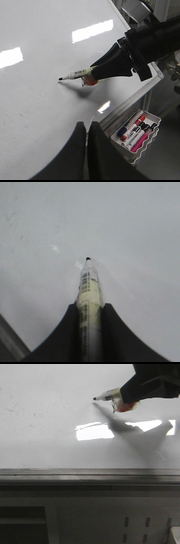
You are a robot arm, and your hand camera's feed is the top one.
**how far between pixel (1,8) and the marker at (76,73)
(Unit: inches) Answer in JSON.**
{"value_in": 7.5}

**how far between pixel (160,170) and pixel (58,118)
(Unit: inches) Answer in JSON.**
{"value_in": 47.0}

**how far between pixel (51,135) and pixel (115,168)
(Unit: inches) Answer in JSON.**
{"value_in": 10.1}

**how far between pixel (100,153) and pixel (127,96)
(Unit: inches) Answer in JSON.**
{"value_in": 15.3}

